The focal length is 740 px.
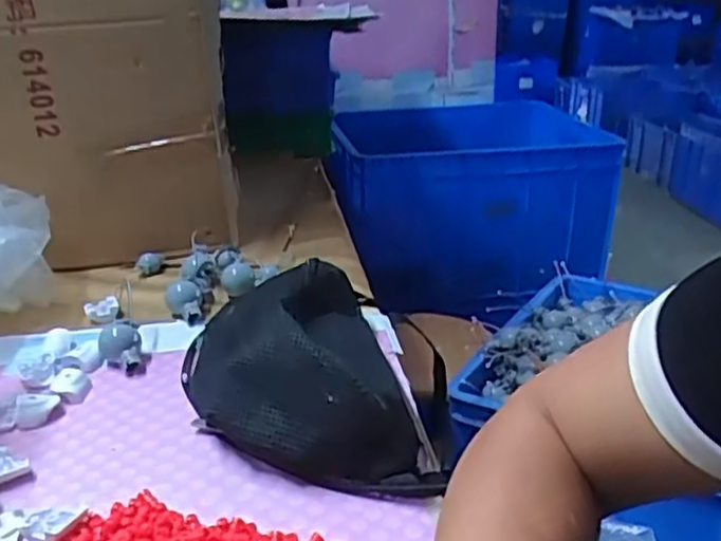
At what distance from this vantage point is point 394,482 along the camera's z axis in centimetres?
48.9

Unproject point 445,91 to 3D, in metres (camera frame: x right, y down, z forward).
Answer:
(0.273, -0.575, 2.362)

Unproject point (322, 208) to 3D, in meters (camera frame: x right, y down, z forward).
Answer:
(-0.057, -0.094, 1.122)

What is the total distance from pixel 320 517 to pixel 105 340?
325 millimetres

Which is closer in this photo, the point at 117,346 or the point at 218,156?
the point at 117,346

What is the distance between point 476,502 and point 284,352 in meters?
0.233

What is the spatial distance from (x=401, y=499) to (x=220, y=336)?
0.207 metres

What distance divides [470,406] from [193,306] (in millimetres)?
388

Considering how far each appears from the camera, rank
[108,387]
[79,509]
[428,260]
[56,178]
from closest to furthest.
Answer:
[79,509] < [108,387] < [56,178] < [428,260]

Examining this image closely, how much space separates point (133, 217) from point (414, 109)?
175.1 cm

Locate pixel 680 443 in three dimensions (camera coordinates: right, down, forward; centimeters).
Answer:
(13.1, 7.1, 30.0)

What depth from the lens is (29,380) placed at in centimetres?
64.8

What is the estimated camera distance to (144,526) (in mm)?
462

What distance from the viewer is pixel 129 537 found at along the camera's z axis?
44.9cm

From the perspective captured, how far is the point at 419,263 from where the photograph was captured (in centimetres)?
154.8

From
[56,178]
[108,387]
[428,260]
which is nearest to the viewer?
[108,387]

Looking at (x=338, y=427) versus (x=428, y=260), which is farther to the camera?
(x=428, y=260)

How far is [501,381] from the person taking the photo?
3.180 feet

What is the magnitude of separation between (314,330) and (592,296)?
0.792 metres

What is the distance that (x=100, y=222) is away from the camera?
0.995 m

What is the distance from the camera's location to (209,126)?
0.912 meters

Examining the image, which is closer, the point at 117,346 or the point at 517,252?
the point at 117,346

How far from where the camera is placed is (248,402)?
51.7 cm
